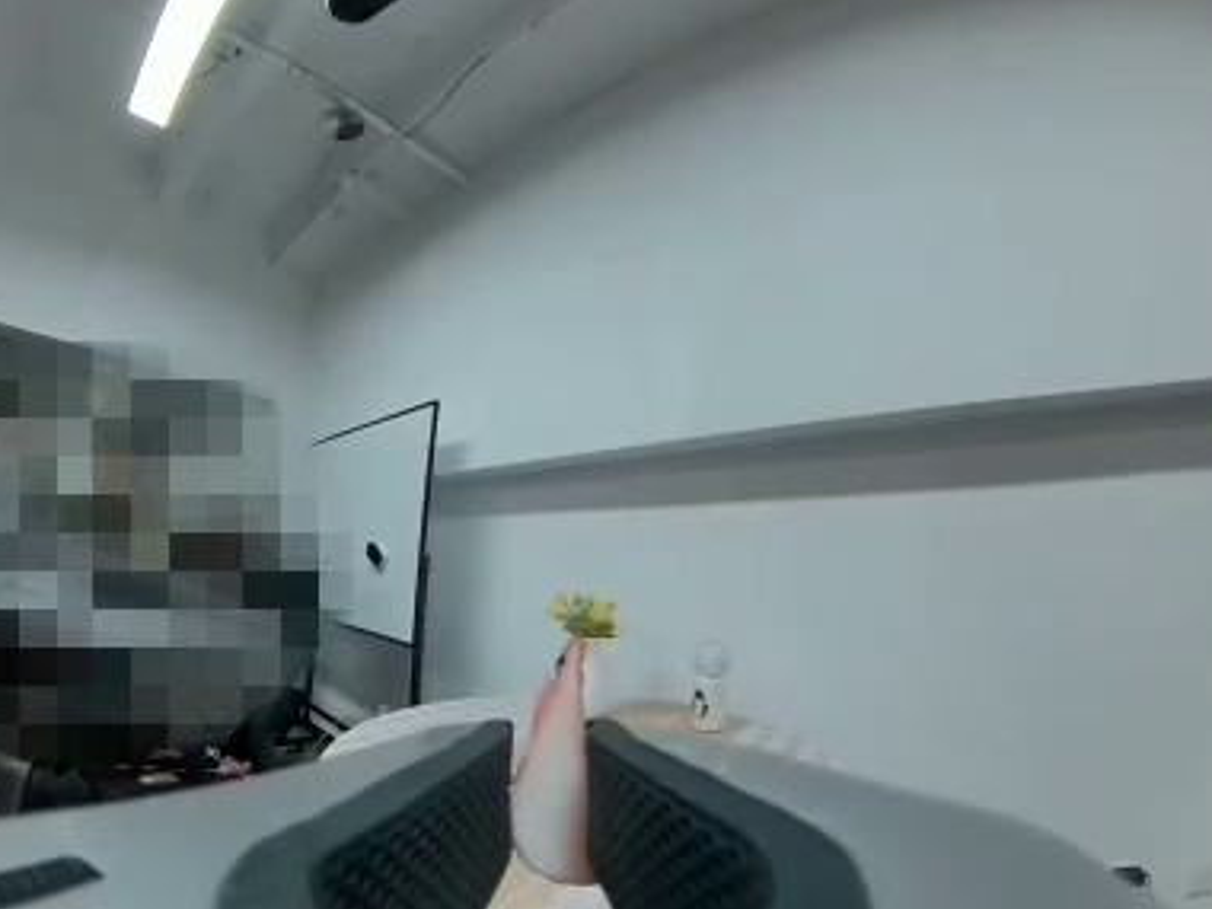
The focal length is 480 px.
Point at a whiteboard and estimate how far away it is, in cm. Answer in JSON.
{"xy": [374, 470], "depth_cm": 204.9}
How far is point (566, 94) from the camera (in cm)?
186.6
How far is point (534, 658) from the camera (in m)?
1.703
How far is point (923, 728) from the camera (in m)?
0.908
